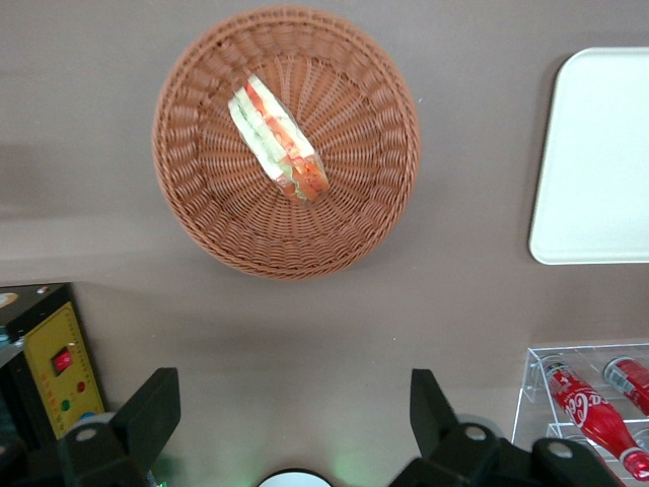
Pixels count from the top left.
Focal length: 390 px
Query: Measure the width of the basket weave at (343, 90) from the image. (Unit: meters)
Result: 0.287 meters
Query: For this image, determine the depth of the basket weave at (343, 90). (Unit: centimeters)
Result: 45.3 centimeters
